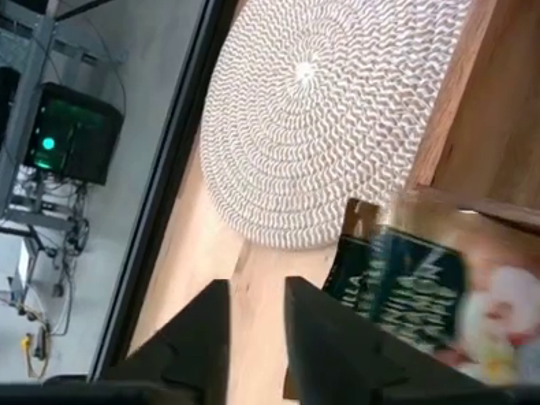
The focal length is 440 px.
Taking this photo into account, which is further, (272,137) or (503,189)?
(272,137)

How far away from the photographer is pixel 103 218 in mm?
2382

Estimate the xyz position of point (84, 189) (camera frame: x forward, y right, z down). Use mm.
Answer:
(2619, -1147, -81)

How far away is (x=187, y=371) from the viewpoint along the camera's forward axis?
6.1 centimetres

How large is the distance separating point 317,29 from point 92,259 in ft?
7.918

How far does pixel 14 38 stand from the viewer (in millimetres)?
2164

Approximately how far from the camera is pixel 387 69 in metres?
0.216

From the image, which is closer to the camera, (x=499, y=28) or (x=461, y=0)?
(x=499, y=28)

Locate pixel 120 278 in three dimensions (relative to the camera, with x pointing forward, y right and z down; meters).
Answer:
(0.346, -0.121, 0.061)

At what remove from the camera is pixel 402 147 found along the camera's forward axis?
201 mm

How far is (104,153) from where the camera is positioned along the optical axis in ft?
7.682

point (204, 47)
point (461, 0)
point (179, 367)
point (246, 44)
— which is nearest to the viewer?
point (179, 367)

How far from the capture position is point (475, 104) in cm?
14.9

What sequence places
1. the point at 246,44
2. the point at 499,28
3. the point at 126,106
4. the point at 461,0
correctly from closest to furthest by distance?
1. the point at 499,28
2. the point at 461,0
3. the point at 246,44
4. the point at 126,106

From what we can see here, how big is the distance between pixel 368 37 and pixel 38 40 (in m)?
2.480

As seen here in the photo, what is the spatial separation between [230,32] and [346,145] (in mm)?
153

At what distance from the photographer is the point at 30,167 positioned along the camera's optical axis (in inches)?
86.51

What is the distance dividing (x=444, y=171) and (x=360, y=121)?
0.263ft

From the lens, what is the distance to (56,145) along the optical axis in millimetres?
2206

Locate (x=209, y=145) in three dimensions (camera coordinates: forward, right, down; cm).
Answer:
(31.1, -4.3, -4.0)

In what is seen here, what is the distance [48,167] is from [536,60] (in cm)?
242.1

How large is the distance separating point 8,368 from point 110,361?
329.6 cm

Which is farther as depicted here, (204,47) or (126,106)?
(126,106)
